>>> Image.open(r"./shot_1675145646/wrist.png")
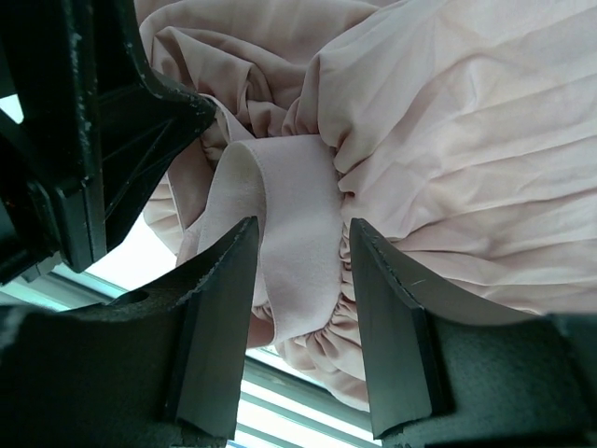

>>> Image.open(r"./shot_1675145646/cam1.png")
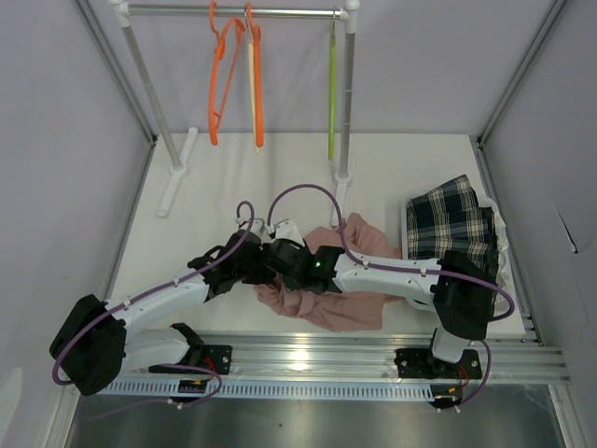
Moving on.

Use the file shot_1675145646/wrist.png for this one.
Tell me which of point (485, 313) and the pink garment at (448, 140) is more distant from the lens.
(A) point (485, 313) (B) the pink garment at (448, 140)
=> (B) the pink garment at (448, 140)
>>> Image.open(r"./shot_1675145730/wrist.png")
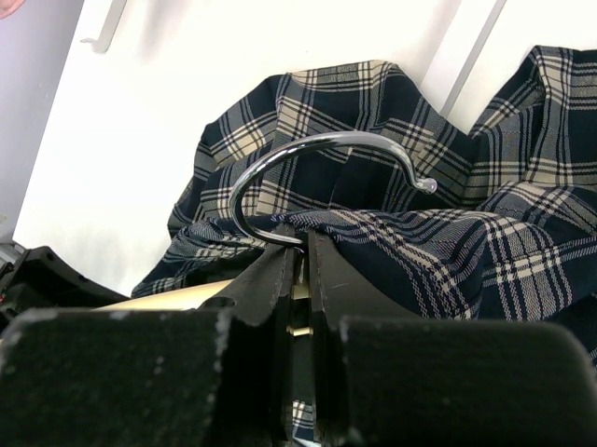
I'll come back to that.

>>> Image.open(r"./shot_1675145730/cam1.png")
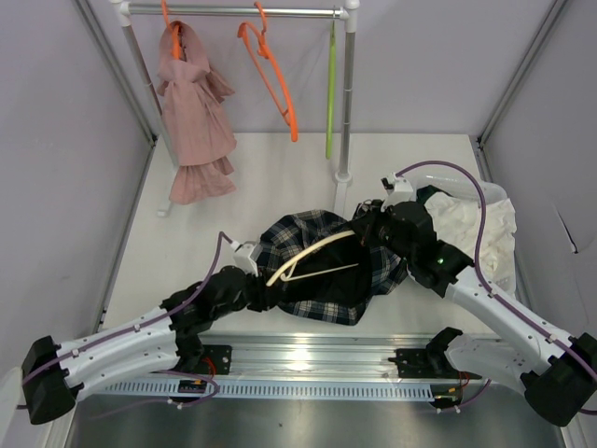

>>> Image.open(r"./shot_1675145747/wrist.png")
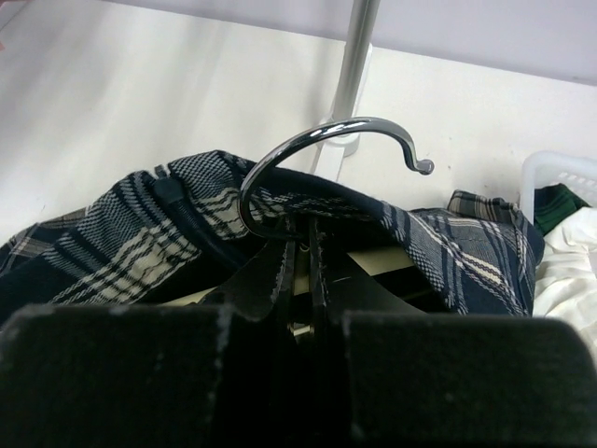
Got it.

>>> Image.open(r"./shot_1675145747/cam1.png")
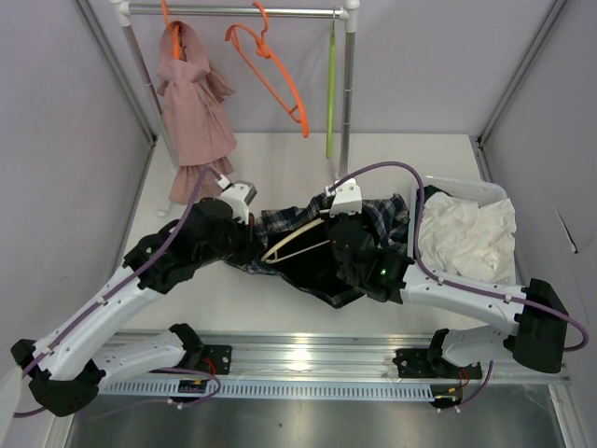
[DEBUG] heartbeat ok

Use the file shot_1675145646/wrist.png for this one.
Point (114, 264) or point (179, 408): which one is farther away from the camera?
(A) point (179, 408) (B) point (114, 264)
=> (B) point (114, 264)
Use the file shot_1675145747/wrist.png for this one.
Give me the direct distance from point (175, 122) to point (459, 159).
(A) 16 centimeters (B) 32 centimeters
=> (B) 32 centimeters
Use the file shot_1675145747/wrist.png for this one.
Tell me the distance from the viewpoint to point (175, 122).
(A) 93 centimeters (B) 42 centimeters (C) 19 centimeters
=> (B) 42 centimeters
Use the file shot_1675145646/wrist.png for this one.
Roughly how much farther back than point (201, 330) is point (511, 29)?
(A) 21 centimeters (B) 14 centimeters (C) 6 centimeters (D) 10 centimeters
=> (D) 10 centimeters
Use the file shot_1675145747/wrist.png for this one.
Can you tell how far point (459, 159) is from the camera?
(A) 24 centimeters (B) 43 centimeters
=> (B) 43 centimeters
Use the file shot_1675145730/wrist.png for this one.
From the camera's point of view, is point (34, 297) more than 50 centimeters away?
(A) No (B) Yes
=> (A) No
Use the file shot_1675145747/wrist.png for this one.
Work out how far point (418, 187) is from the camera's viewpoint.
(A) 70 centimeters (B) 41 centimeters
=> (B) 41 centimeters
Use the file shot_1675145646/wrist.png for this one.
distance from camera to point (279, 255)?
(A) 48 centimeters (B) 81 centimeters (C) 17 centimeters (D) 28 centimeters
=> (C) 17 centimeters
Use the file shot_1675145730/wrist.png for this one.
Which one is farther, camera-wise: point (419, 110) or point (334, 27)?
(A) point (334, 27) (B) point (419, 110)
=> (A) point (334, 27)
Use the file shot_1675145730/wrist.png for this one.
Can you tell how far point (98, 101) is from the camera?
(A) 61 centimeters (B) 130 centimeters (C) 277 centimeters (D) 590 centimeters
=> (A) 61 centimeters
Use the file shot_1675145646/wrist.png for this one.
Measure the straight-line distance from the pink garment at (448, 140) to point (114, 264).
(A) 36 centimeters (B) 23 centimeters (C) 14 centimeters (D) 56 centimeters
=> (B) 23 centimeters
